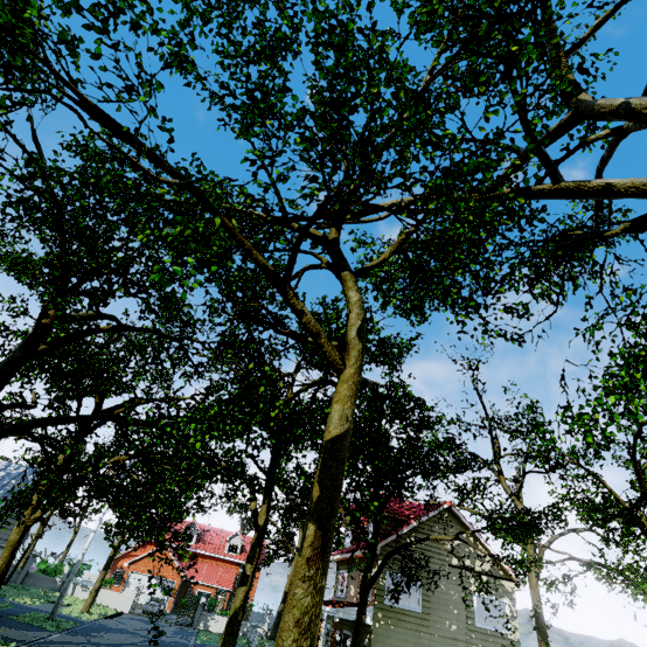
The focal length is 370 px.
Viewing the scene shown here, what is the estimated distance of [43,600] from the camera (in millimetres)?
29609

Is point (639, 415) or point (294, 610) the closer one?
point (294, 610)

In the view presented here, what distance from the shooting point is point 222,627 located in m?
37.2

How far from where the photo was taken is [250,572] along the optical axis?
19.8 m

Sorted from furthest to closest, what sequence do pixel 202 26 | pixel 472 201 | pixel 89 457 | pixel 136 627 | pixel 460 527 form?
pixel 136 627, pixel 460 527, pixel 89 457, pixel 202 26, pixel 472 201

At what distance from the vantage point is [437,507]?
20.7 m

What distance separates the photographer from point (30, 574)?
36.0 meters

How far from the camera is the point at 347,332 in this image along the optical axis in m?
10.3

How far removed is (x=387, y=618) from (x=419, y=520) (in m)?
4.71

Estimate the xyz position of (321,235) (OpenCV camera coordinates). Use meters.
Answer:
(-0.03, -3.02, 12.43)

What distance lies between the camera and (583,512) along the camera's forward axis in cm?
3051

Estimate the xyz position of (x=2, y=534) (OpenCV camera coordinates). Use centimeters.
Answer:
(-1724, 1125, 2123)

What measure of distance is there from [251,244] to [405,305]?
7.15 m

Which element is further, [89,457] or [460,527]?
[460,527]

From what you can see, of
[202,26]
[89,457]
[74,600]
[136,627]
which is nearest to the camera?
[202,26]

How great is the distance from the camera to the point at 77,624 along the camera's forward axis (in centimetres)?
2473

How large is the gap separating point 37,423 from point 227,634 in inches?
545

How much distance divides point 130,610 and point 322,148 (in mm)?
47954

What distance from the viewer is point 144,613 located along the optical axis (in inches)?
1433

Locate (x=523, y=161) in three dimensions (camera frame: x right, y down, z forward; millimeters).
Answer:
(9468, -7680, 16980)

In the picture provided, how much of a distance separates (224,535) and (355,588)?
130ft

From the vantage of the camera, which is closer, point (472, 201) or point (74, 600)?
point (472, 201)

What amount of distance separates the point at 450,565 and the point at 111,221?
23.4m
